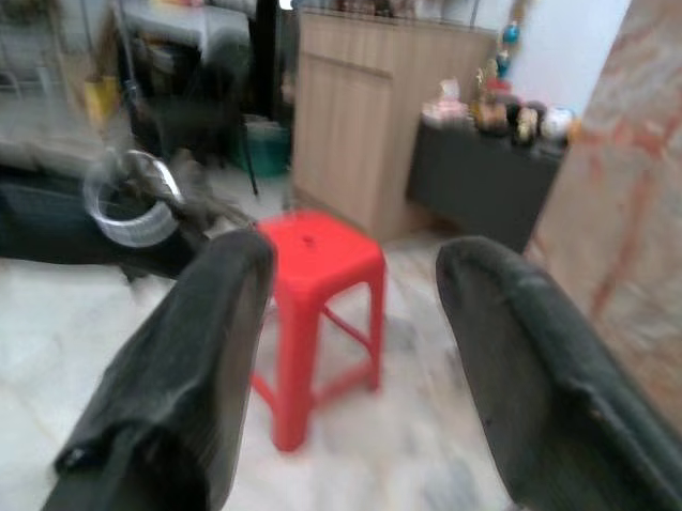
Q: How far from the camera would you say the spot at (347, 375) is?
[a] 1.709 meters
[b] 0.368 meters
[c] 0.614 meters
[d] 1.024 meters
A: [d]
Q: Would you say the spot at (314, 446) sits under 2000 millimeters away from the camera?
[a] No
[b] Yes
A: [b]
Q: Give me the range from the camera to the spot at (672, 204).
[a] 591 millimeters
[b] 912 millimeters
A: [a]
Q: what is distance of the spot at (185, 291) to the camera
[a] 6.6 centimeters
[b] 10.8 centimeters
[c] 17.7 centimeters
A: [a]
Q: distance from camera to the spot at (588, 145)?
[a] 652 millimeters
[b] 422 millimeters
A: [a]
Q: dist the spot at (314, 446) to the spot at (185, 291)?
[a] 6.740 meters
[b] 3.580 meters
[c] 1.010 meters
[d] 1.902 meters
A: [c]
